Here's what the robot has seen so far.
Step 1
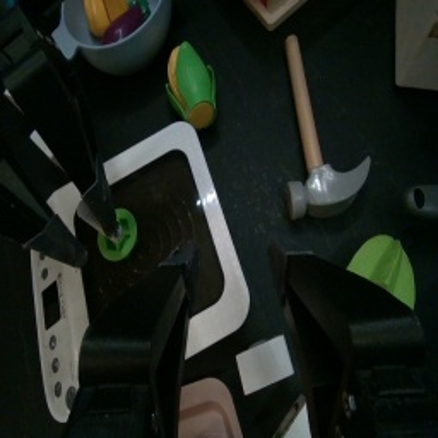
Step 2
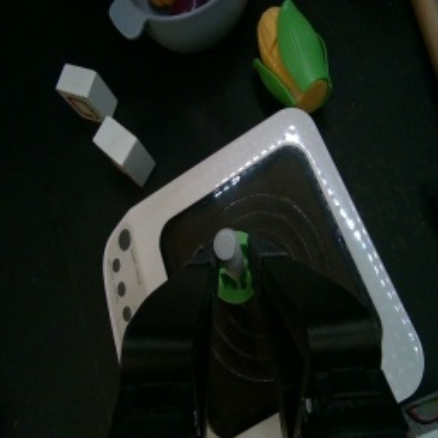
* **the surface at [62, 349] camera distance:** 21.8 centimetres
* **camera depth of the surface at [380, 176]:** 19.8 centimetres
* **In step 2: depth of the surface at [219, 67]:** 25.2 centimetres
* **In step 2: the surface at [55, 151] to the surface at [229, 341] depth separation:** 9.7 centimetres
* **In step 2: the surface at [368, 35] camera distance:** 22.6 centimetres
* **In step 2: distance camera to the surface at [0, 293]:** 24.2 centimetres
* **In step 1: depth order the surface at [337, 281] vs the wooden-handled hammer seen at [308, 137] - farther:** The wooden-handled hammer seen at [308, 137]
